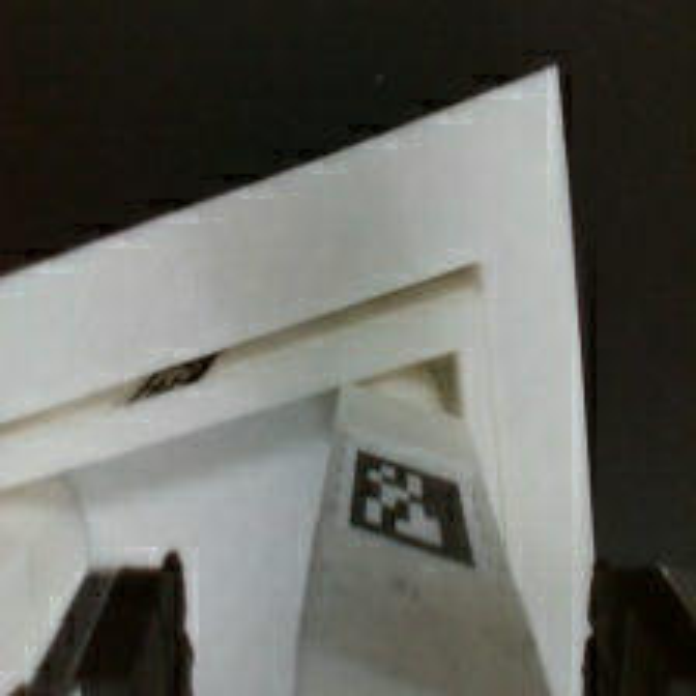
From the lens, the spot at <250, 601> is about 6 in away.
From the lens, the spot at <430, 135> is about 4 in away.
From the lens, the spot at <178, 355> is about 5 in away.
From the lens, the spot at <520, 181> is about 4 in away.
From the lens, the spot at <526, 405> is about 5 in away.
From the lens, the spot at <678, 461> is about 6 in away.
